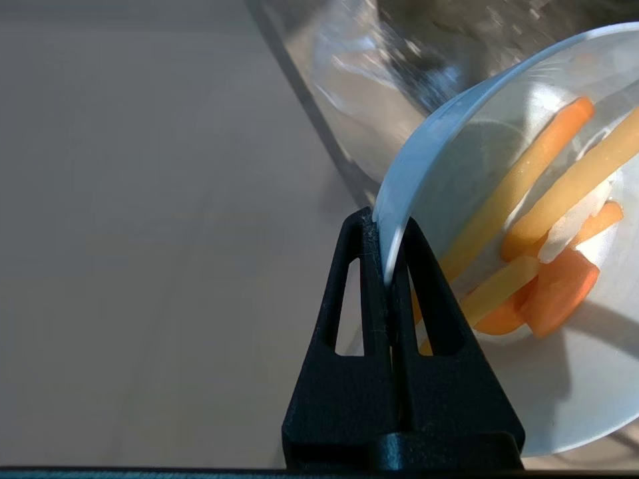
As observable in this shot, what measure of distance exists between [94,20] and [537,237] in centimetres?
28.6

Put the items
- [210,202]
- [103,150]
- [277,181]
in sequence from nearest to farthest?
1. [103,150]
2. [210,202]
3. [277,181]

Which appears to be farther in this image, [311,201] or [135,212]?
[311,201]

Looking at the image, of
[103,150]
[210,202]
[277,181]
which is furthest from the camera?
[277,181]

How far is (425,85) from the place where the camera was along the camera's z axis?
0.278m

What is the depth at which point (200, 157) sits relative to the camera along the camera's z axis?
0.307 m

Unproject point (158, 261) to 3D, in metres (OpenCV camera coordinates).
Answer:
(-0.088, 0.012, 0.241)

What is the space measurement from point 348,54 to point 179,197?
0.142 metres

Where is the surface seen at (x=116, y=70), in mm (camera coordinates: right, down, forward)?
(-125, -104, 273)

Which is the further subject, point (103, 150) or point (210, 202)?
point (210, 202)

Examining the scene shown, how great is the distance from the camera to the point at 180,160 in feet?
0.950

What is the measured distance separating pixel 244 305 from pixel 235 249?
4.0 centimetres

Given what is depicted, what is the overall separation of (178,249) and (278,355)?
0.098m

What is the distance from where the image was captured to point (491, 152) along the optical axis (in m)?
0.155

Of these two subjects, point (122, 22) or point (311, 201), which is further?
point (311, 201)

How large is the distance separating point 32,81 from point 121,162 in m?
0.054

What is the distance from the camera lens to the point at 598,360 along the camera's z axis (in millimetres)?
161

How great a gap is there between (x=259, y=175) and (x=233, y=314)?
0.129 m

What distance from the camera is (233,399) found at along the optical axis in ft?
0.823

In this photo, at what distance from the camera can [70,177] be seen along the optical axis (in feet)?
0.716

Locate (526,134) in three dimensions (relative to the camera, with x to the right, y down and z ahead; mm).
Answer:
(74, -38, 153)

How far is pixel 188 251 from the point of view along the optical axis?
0.261m

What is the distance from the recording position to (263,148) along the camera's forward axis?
14.68 inches
